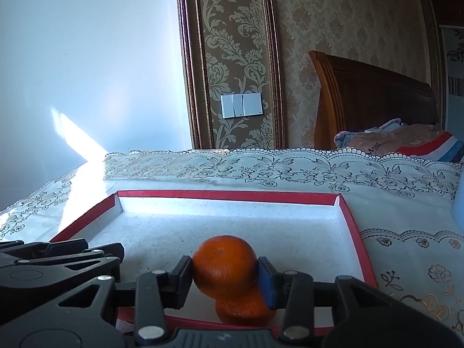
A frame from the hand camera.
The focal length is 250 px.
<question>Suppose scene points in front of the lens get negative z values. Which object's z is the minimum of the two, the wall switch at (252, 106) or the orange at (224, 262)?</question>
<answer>the wall switch</answer>
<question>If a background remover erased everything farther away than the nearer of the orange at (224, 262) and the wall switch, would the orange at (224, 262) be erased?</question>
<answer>no</answer>
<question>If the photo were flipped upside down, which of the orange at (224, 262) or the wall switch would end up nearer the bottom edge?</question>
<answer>the wall switch</answer>
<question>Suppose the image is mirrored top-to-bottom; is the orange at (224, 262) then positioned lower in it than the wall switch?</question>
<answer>no</answer>
